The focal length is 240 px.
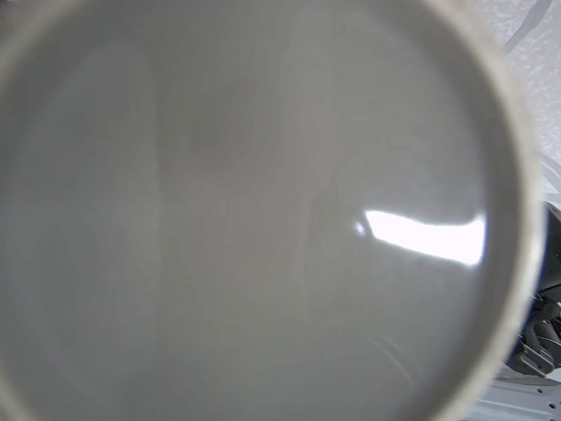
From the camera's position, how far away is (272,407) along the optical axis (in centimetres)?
8.0

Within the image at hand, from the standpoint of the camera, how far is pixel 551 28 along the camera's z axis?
16.87 inches

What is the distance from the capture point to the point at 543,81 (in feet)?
1.383

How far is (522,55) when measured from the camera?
0.420 meters

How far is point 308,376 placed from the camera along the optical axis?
0.070 metres

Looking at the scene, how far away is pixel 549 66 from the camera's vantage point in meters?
0.420

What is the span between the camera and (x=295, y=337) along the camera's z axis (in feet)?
0.235

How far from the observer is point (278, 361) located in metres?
0.076

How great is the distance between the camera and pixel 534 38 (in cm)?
42.7
